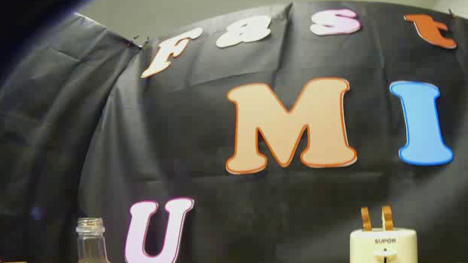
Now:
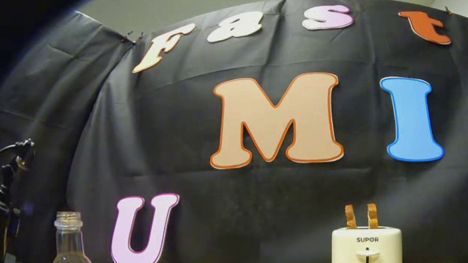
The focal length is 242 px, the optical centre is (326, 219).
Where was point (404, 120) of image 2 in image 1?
[415, 124]
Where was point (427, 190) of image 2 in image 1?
[438, 192]
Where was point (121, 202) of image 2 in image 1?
[134, 207]
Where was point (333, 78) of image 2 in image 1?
[344, 84]
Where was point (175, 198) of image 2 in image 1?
[190, 202]
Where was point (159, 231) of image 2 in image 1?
[174, 235]
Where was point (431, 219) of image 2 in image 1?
[442, 220]
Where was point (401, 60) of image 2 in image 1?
[409, 65]
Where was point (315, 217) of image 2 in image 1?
[330, 220]
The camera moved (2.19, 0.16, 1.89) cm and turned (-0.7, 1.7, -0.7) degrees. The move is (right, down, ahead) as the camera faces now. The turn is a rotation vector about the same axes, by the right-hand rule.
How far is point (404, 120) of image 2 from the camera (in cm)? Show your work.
Same point in image 1: (415, 124)
Lens distortion: too large to triangulate
Depth by eye: about 67.4 cm
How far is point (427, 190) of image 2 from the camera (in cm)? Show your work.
Same point in image 1: (438, 192)
Lens distortion: too large to triangulate
Depth by eye: about 67.7 cm
